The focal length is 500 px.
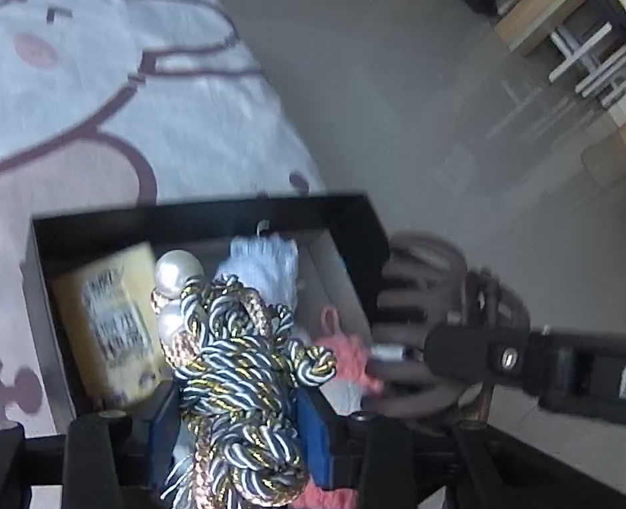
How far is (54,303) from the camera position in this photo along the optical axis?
21.1 cm

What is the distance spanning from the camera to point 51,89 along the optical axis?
0.299 metres

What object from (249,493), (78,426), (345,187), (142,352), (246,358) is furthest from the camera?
(345,187)

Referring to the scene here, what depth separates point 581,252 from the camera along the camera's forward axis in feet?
3.685

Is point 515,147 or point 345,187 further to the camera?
point 515,147

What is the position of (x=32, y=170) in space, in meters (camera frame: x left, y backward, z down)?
(0.168, -0.263, -0.053)

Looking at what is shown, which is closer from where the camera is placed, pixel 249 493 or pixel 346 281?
pixel 249 493

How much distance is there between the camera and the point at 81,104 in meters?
0.307

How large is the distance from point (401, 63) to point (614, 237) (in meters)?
0.896

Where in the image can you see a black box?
[364,251]

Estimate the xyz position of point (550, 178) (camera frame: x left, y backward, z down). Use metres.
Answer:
(-0.644, -1.218, -0.205)

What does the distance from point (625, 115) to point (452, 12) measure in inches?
58.79

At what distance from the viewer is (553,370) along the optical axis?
10.2cm

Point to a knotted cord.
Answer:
[240, 378]

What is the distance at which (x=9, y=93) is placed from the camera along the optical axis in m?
0.279

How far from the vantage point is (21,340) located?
0.711 ft

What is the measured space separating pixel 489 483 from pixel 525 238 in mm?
982

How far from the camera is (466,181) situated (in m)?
0.928

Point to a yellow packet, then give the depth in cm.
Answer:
(114,325), 21.6 cm

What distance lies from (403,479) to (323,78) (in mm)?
826
